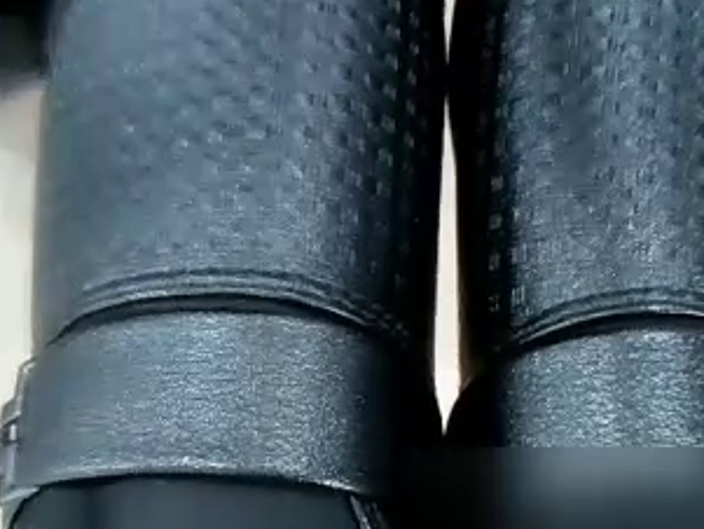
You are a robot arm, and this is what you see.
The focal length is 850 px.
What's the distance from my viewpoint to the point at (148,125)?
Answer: Approximately 12.2 cm
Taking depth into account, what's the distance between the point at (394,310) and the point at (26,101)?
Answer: Approximately 36.4 cm
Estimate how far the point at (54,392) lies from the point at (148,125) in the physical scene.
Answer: Approximately 4.0 cm
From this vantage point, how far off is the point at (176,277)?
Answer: Approximately 11.2 cm
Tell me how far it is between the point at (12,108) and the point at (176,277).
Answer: Approximately 35.7 cm
